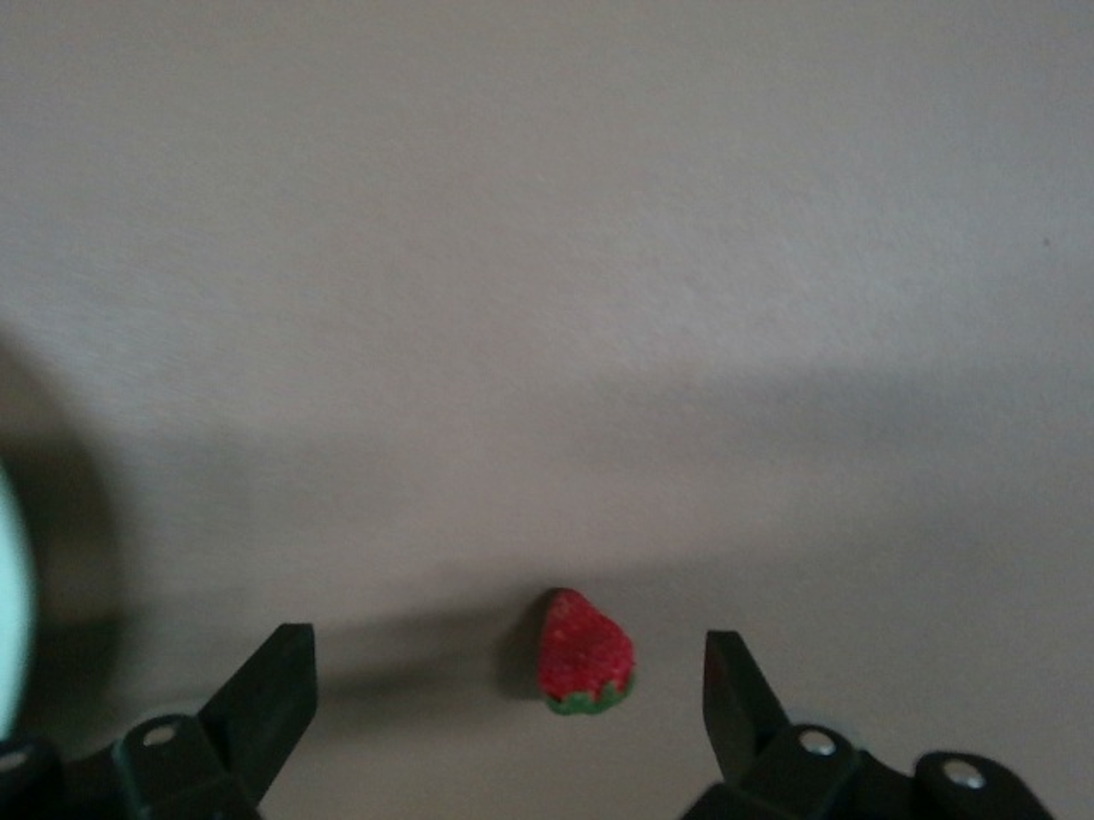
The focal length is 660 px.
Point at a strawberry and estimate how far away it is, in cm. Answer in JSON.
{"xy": [587, 656], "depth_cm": 19.3}
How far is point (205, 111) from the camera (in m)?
0.20
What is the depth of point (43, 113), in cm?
19.0
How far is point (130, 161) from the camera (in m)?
0.19
